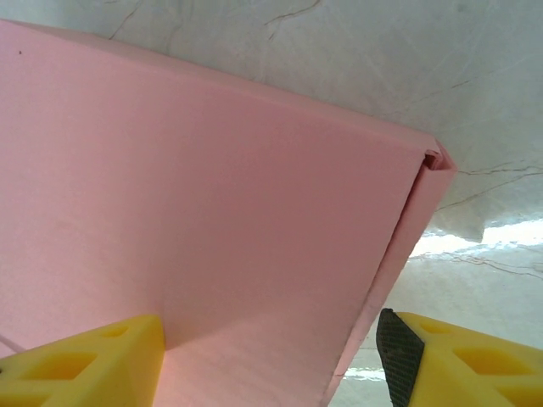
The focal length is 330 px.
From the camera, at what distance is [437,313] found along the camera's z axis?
13.1cm

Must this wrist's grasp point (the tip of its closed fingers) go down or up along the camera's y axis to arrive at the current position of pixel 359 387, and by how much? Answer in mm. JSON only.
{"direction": "down", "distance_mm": 53}

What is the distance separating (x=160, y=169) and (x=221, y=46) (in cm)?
6.6

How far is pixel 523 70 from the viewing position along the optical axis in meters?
0.094

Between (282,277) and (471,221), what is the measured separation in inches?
2.93

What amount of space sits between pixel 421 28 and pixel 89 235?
11.8 centimetres

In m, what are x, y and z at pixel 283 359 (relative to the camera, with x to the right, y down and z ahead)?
(0.004, 0.042, 0.090)

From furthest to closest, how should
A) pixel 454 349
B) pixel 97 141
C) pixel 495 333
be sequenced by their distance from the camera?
pixel 495 333 > pixel 97 141 > pixel 454 349

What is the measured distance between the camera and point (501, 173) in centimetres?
10.5

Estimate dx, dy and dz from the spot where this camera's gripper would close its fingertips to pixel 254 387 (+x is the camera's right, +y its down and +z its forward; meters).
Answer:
(-0.005, 0.018, 0.003)

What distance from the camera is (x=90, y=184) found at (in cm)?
9.6

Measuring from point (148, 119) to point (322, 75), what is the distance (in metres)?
0.063

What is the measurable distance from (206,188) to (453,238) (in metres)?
0.090

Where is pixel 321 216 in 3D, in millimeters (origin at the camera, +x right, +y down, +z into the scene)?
(12, 3, 75)

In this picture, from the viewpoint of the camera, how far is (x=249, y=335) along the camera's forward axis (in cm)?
9.1

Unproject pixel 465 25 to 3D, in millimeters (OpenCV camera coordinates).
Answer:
(57, -52, 95)

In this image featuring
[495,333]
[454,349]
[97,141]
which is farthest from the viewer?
[495,333]

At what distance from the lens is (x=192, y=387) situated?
0.103 metres

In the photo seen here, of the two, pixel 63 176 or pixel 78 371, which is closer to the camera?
pixel 78 371

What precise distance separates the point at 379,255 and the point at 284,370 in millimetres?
43

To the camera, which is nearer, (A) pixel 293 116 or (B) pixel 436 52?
(A) pixel 293 116

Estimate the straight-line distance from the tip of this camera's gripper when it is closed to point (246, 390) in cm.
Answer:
2.1

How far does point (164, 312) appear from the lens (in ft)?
0.322

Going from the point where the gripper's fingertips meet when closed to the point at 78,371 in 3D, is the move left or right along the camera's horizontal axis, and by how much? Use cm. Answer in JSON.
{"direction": "left", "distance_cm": 4.2}

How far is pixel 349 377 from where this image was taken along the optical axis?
160 mm

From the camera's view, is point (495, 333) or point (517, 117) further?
point (495, 333)

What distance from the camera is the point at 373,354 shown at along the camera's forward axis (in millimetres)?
150
